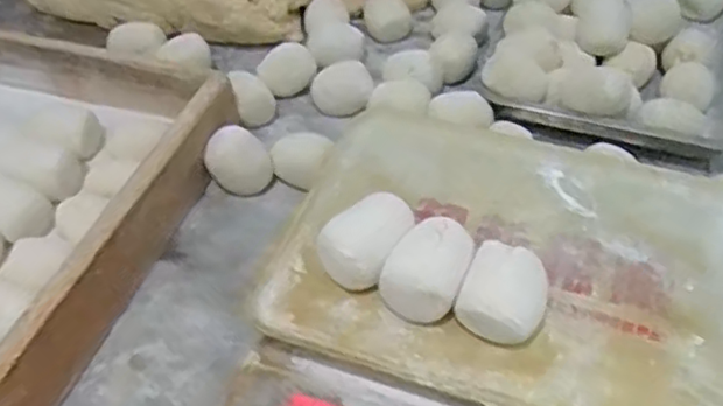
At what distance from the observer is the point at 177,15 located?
81.3cm

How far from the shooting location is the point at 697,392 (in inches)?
16.57

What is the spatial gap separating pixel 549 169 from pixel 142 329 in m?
0.339

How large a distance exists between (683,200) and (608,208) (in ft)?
0.181

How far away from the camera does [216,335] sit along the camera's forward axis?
22.36 inches

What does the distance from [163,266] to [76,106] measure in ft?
0.702

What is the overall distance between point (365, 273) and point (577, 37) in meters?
0.466

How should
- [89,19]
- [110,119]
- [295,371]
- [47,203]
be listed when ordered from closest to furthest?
[295,371] → [47,203] → [110,119] → [89,19]

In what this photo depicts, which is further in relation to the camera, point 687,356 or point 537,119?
point 537,119

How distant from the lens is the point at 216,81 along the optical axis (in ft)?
2.252

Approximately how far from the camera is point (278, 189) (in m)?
0.682

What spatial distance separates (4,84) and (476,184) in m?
0.515

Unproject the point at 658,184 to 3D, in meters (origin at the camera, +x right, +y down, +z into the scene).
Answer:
(0.220, -0.013, 0.543)

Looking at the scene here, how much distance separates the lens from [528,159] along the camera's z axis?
57.3 cm

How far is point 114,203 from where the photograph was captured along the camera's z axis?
0.574m

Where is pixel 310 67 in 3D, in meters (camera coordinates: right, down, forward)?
(-0.053, -0.141, 0.764)

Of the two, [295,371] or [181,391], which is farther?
[181,391]

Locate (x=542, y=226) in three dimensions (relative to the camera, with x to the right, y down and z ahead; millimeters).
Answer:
(128, 17, 520)

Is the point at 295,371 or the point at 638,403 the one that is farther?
the point at 295,371

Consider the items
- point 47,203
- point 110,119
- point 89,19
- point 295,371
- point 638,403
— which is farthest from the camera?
point 89,19

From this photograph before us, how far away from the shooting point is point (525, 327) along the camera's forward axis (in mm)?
428

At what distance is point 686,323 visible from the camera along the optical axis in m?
0.455

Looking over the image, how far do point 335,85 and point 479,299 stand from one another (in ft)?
1.201
